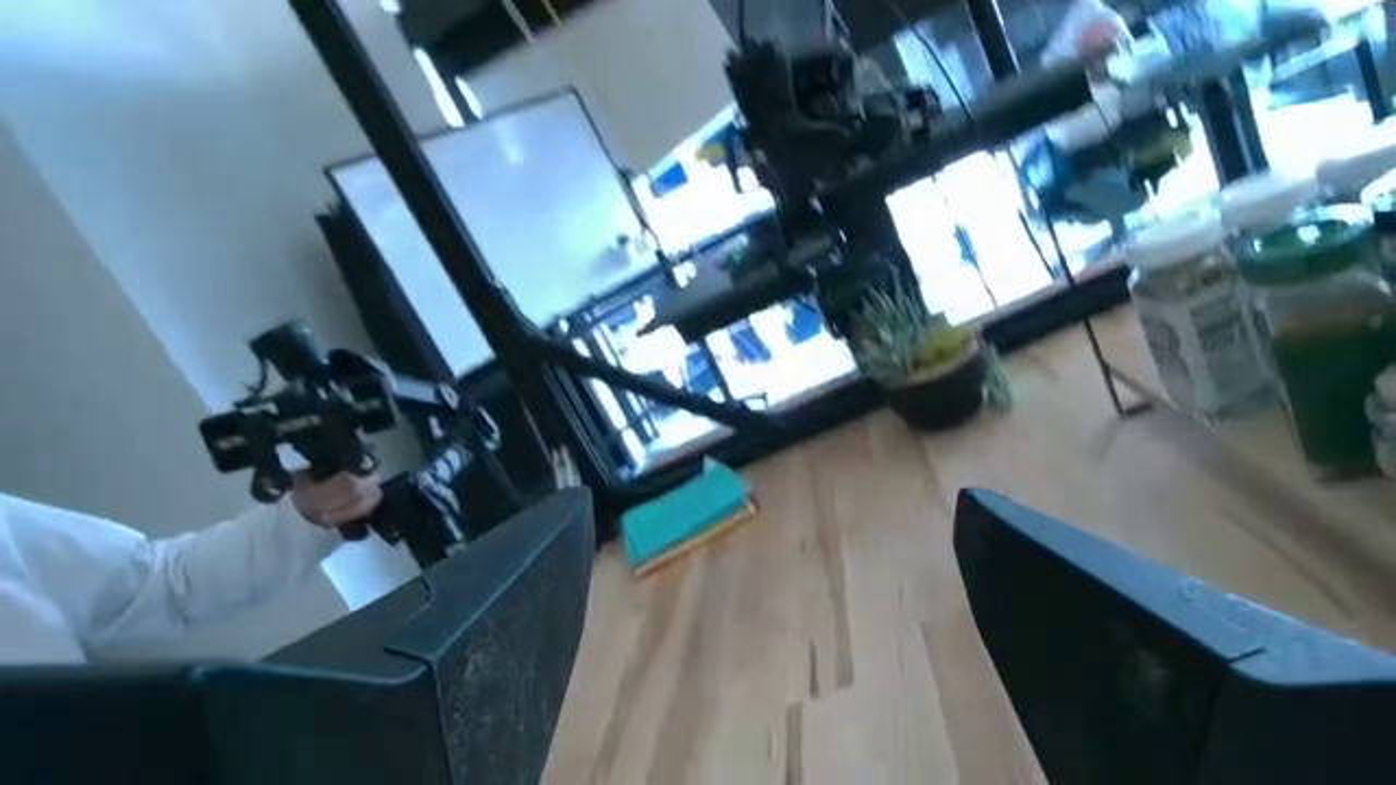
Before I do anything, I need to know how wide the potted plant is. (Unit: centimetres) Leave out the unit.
7.7
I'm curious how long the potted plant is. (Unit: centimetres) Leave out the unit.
14.8
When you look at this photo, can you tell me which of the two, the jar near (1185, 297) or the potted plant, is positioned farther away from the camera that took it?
potted plant
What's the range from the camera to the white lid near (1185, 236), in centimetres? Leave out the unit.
34.9
